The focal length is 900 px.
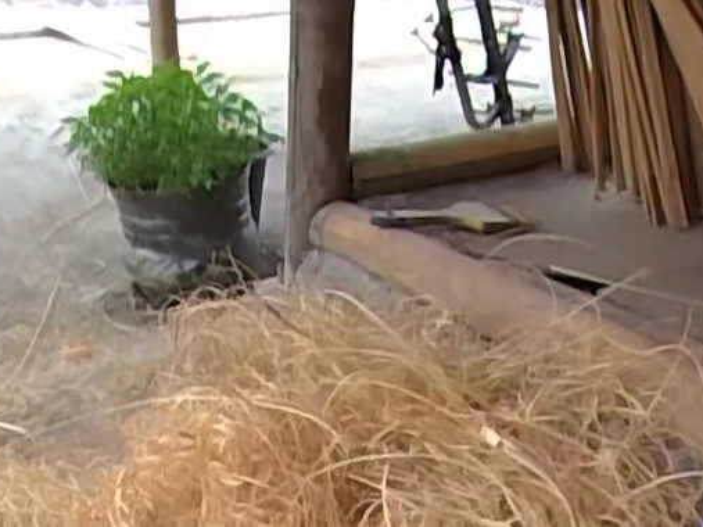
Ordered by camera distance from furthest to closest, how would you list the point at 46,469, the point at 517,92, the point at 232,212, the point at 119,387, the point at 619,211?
the point at 517,92 → the point at 232,212 → the point at 619,211 → the point at 119,387 → the point at 46,469

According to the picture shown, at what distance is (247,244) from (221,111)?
0.817ft

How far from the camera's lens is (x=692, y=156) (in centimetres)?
137.3

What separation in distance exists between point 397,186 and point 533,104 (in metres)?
0.58

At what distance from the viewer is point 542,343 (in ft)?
3.04

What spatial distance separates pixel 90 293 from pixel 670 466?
1047 mm

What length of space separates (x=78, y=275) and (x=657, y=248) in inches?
40.21

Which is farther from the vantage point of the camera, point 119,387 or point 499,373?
point 119,387

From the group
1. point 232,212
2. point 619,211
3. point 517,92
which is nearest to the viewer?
point 619,211

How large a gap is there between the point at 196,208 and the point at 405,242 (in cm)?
41.1

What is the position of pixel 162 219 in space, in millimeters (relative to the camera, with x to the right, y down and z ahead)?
(-296, -69, 1401)

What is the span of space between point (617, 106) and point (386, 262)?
0.52 metres

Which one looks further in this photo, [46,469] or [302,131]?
[302,131]

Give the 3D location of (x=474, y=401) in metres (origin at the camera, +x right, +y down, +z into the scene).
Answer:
(0.121, 0.135, 0.879)

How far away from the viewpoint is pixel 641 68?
4.477ft

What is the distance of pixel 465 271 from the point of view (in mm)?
1091

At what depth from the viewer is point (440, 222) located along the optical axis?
123.1 centimetres

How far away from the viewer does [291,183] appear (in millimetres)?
1288

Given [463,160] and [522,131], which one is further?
[522,131]

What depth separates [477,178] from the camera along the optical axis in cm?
139.8

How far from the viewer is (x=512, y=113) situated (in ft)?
5.77

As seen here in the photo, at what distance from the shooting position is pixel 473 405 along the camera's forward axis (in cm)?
87.1

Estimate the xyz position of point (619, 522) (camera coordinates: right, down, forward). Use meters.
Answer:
(0.212, 0.205, 0.713)
